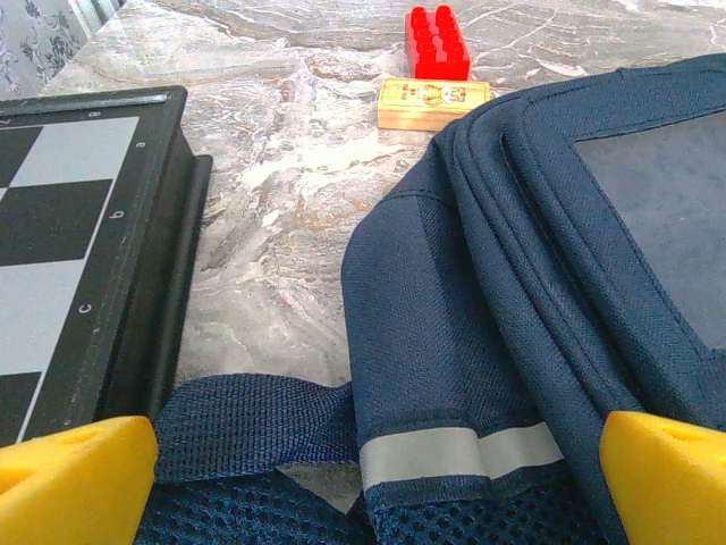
With respect to the red brick located at <437, 43>, where is the checkerboard located at <81, 227> in depth from the camera: closer or farther?
Answer:
closer
Seen from the wrist camera, is moving the checkerboard located at <81, 227> toward the red brick located at <437, 43> a move to the right or to the left?
Answer:
right
Would a person carrying the checkerboard located at <81, 227> over to the small wooden block located at <433, 102> have to move it toward the right or the left side of the photo?
Answer:
right
The small wooden block located at <433, 102> stays put while the checkerboard located at <81, 227> is moved to it. Is that move closer to the camera or farther from the camera?
Answer:
farther
Starting at the small wooden block located at <433, 102> in the picture, would you move down or up to reach the checkerboard located at <81, 227>?
Answer:
down
